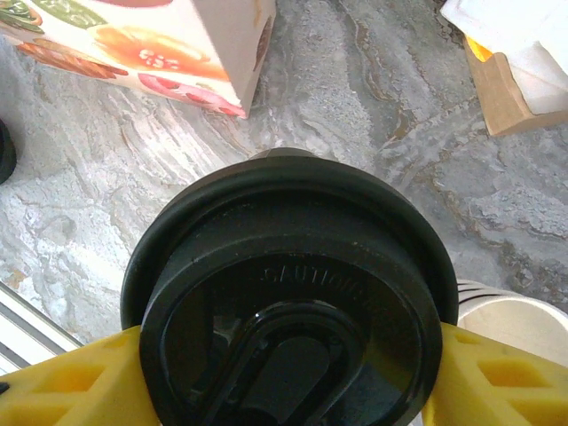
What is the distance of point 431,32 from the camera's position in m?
0.34

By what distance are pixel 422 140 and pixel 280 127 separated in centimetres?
14.0

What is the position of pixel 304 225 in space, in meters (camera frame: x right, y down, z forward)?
(0.004, 0.002, 0.068)

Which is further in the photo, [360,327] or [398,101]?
[398,101]

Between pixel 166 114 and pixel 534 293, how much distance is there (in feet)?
1.30

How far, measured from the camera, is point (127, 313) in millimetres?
90

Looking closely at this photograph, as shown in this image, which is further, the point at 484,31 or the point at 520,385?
the point at 484,31

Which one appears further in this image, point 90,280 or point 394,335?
point 90,280

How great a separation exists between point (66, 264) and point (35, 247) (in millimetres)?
34

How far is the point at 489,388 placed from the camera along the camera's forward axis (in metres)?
0.06

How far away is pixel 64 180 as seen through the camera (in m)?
0.34

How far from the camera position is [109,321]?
1.079 feet

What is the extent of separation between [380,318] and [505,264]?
1.057 feet

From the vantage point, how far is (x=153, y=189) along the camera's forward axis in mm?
336

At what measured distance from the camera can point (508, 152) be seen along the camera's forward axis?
33.7cm

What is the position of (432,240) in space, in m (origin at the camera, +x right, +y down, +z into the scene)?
(0.035, 0.006, 0.083)

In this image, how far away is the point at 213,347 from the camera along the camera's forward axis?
0.250ft
